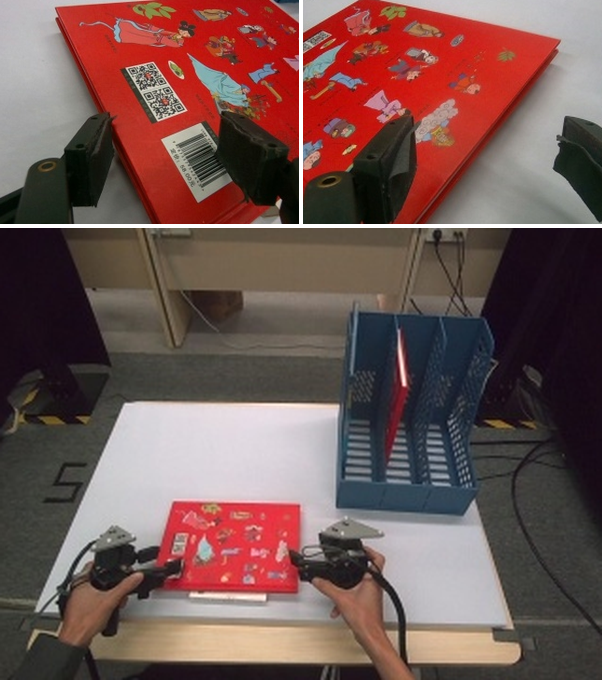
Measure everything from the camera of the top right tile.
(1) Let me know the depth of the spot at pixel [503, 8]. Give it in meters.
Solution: Close to 0.239 meters.
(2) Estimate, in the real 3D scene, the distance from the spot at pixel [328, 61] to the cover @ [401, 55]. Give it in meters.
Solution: Estimated: 0.072 meters.
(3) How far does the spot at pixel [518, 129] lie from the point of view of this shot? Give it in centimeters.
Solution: I'd say 14.7 centimeters.
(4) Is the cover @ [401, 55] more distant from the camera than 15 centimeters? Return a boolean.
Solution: True
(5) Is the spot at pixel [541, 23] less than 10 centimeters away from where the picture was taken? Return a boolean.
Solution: False
